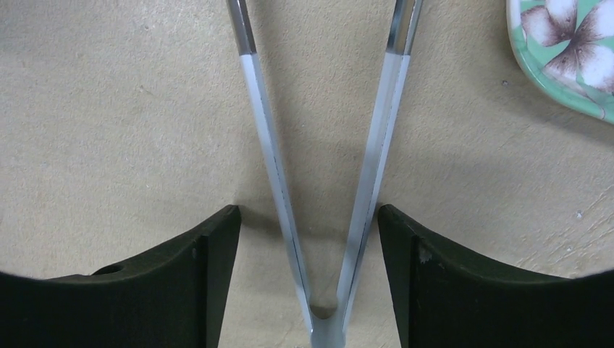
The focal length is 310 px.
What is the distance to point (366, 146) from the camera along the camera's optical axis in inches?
5.49

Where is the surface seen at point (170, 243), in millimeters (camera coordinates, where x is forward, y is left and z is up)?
(97, 44, -20)

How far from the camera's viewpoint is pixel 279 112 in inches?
5.28

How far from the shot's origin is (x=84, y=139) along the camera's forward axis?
13.9 cm

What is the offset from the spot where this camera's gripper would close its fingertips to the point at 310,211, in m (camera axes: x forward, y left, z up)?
(0.002, 0.000, 0.000)

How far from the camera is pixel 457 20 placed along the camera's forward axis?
0.120 metres

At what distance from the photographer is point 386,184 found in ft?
0.479

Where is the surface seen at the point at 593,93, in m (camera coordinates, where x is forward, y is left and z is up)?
(0.122, -0.111, 0.034)

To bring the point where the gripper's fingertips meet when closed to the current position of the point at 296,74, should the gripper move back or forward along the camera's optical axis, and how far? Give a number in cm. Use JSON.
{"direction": "back", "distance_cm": 2.1}

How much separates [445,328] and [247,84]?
4.26 inches

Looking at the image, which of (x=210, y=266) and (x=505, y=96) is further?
(x=505, y=96)

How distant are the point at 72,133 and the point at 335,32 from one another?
0.123 metres

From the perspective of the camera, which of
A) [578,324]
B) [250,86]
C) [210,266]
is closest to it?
[578,324]

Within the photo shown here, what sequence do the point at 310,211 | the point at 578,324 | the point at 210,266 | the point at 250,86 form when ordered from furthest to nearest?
the point at 310,211, the point at 250,86, the point at 210,266, the point at 578,324

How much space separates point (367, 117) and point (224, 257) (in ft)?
0.268

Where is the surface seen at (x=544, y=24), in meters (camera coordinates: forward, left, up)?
(0.117, -0.088, 0.058)

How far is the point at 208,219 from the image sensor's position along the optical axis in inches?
4.82

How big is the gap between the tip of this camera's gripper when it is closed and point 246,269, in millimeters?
49

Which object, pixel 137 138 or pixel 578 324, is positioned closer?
pixel 578 324

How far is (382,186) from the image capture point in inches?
5.76

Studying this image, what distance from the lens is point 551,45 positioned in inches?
4.70

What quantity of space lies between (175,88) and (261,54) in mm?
39

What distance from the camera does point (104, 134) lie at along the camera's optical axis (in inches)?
5.44

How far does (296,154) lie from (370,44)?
0.055 m

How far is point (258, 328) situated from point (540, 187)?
165 millimetres

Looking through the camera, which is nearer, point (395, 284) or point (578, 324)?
point (578, 324)

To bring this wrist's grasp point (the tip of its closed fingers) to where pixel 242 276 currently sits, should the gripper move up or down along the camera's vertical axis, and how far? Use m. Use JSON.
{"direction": "down", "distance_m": 0.036}
